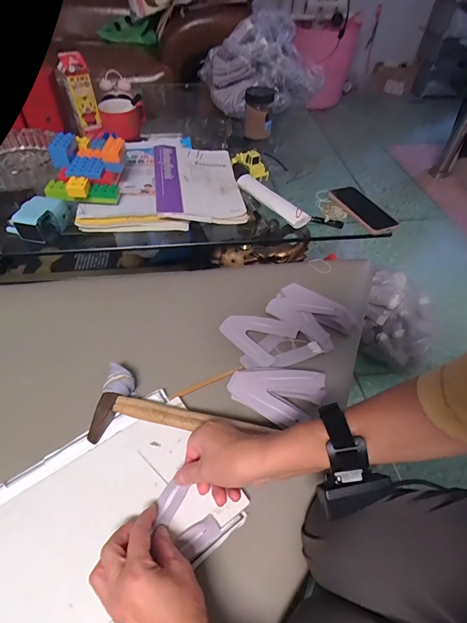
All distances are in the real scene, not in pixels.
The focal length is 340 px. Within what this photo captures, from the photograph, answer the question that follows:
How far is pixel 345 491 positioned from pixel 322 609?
0.108 m

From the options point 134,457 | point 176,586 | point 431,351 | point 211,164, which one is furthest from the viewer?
point 431,351

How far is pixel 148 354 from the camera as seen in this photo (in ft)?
1.958

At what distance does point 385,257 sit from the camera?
1351 mm

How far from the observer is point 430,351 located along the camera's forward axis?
0.970 meters

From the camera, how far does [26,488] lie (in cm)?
39.9

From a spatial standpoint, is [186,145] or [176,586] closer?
[176,586]

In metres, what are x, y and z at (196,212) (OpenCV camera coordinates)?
(-0.071, -0.190, 0.659)

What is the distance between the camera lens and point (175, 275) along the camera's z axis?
25.67 inches

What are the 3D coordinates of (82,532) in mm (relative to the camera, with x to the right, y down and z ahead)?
(-164, 239, 372)

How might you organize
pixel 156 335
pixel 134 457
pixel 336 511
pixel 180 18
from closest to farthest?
1. pixel 336 511
2. pixel 134 457
3. pixel 156 335
4. pixel 180 18

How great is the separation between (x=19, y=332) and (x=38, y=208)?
218 millimetres

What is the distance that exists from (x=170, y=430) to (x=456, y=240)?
1.351 metres

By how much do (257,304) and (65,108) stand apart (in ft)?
2.300

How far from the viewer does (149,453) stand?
0.426 meters

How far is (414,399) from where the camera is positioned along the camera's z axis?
31.5 cm

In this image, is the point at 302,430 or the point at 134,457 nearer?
the point at 302,430

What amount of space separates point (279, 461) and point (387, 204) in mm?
1677

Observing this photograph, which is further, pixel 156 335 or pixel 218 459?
pixel 156 335

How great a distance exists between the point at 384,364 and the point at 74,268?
40.84 inches

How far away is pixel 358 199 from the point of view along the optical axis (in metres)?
0.740

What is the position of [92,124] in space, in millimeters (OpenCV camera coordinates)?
(-354, -466, 857)

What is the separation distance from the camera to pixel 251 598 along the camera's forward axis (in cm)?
35.1
